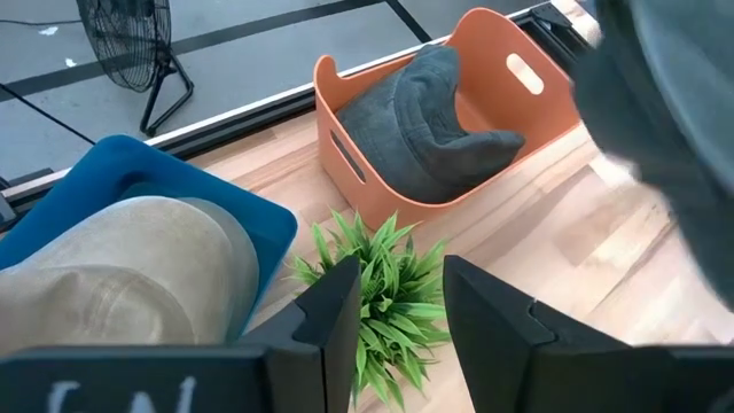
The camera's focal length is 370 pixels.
- Find a tan cap. Give the pixel, then the depth in centimetres. Return JSON.
- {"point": [109, 286], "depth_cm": 21.6}
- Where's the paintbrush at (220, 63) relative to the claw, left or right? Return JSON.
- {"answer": null}
- Give the pixel coordinates of the blue bin. Return JSON.
- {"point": [172, 182]}
